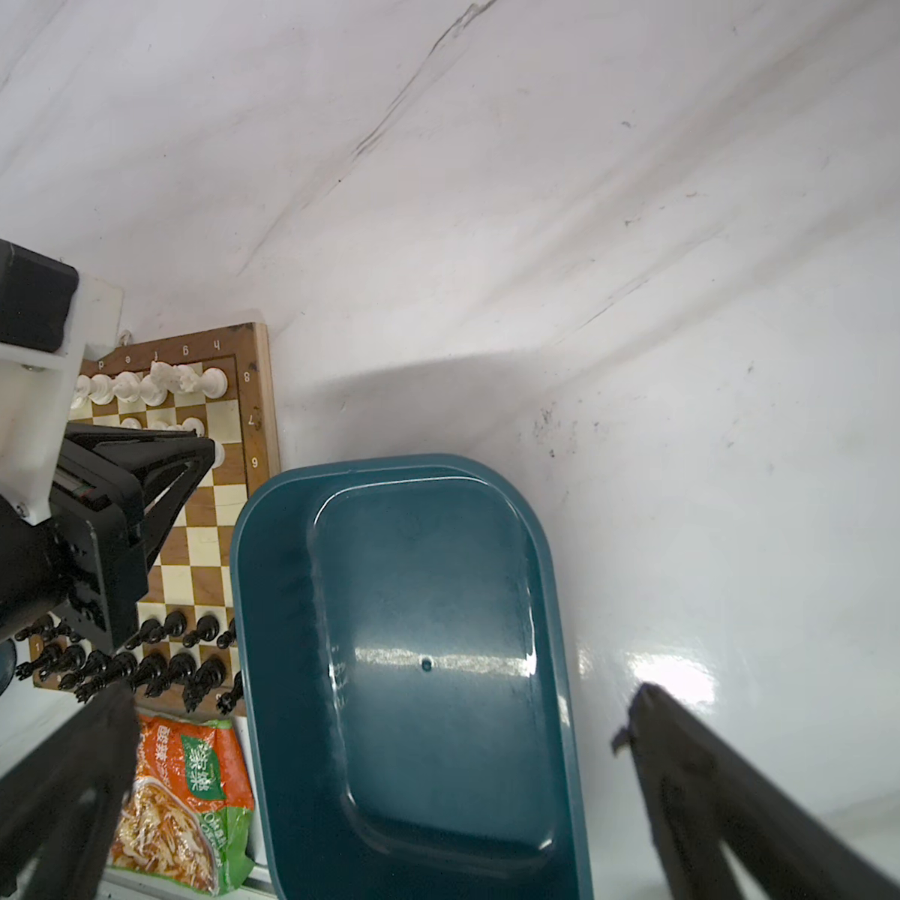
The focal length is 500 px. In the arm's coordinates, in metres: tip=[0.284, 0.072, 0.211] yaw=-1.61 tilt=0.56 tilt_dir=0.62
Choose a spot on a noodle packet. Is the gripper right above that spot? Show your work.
Noodle packet: at (189, 808)
Spot straight below the gripper: (502, 510)
Error right in the image ≈ -0.215 m
Error up in the image ≈ -0.212 m
Image right, in the arm's axes = (cos(yaw), sin(yaw)) = (cos(-1.61), sin(-1.61)) = (-0.039, -0.999)
Image up, in the arm's axes = (-sin(yaw), cos(yaw)) = (0.999, -0.039)
Move = error right * image right + error up * image up = -0.215 * (-0.039, -0.999) + (-0.212) * (0.999, -0.039) = (-0.203, 0.223) m
Goal = tip + move = (0.284, 0.072) + (-0.203, 0.223) = (0.081, 0.295) m
Length of the move = sqrt((-0.203)^2 + 0.223^2) = 0.302 m
Lined up (within 0.02 m)? 0.302 >= 0.02, so no
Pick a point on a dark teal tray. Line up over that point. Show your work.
Dark teal tray: at (394, 589)
Spot straight below the gripper: (502, 510)
Error right in the image ≈ -0.064 m
Error up in the image ≈ -0.049 m
Image right, in the arm's axes = (cos(yaw), sin(yaw)) = (cos(-1.61), sin(-1.61)) = (-0.039, -0.999)
Image up, in the arm's axes = (-sin(yaw), cos(yaw)) = (0.999, -0.039)
Move = error right * image right + error up * image up = -0.064 * (-0.039, -0.999) + (-0.049) * (0.999, -0.039) = (-0.046, 0.066) m
Goal = tip + move = (0.284, 0.072) + (-0.046, 0.066) = (0.238, 0.138) m
Length of the move = sqrt((-0.046)^2 + 0.066^2) = 0.080 m
Lined up already (within 0.02 m)? 0.080 >= 0.02, so no
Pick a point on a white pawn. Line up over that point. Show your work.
White pawn: at (124, 385)
Spot straight below the gripper: (502, 510)
Error right in the image ≈ -0.250 m
Error up in the image ≈ 0.067 m
Image right, in the arm's axes = (cos(yaw), sin(yaw)) = (cos(-1.61), sin(-1.61)) = (-0.039, -0.999)
Image up, in the arm's axes = (-sin(yaw), cos(yaw)) = (0.999, -0.039)
Move = error right * image right + error up * image up = -0.250 * (-0.039, -0.999) + 0.067 * (0.999, -0.039) = (0.077, 0.247) m
Goal = tip + move = (0.284, 0.072) + (0.077, 0.247) = (0.361, 0.319) m
Length of the move = sqrt(0.077^2 + 0.247^2) = 0.259 m
Lined up already (within 0.02 m)? 0.259 >= 0.02, so no
